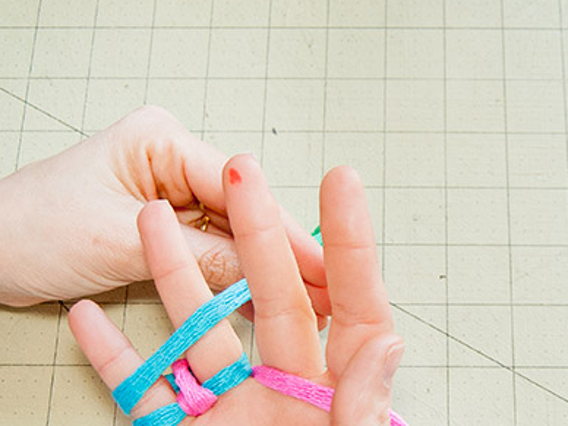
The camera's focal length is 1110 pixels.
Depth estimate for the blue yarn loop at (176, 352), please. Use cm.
37.5 centimetres
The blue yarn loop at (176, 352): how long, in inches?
2.5 inches
